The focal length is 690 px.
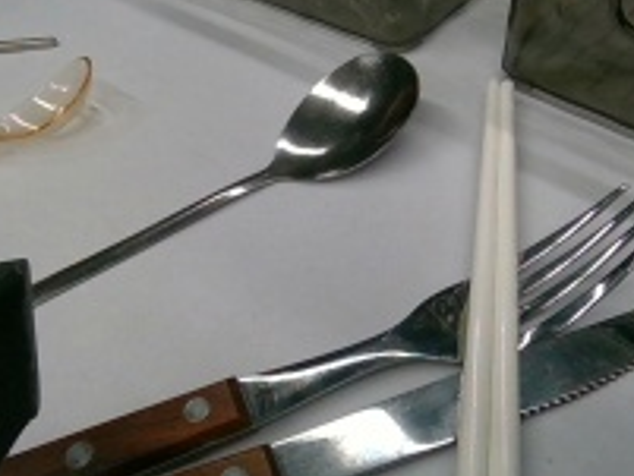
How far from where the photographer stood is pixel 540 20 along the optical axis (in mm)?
204

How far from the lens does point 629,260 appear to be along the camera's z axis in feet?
0.554

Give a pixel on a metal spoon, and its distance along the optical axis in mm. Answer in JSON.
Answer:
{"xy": [329, 124], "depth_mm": 203}

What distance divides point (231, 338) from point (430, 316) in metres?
0.049

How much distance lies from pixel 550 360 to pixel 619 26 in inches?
3.73

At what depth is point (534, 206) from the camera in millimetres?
191

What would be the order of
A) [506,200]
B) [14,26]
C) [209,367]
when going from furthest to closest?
1. [14,26]
2. [506,200]
3. [209,367]

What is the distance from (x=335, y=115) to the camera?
20.3 centimetres

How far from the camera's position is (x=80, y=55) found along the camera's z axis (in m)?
0.268

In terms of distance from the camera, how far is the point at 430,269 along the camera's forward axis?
17.9cm

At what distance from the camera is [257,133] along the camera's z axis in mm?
223

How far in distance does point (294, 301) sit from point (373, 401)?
3.4cm

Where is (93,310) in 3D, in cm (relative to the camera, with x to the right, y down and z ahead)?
(-6.0, 1.9, 18.1)

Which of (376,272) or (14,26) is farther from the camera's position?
(14,26)

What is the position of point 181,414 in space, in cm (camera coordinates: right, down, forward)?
(-3.0, 3.9, 14.9)

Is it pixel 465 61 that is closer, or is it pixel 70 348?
pixel 70 348

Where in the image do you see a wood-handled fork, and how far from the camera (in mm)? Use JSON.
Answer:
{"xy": [547, 269], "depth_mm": 172}

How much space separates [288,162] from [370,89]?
0.106 ft

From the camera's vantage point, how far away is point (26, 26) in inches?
11.38
